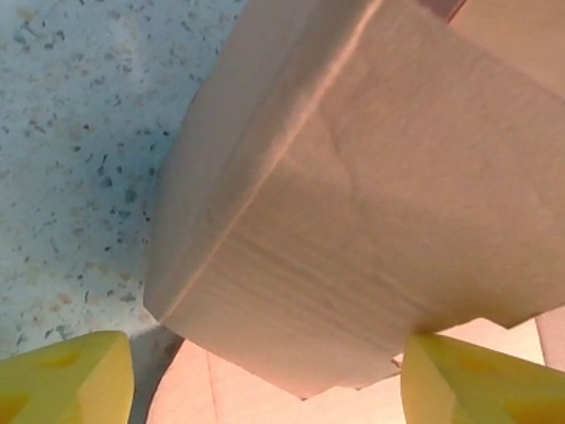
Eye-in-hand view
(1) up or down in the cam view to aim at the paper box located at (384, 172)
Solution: up
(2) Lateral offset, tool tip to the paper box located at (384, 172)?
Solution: right: 1.4 centimeters
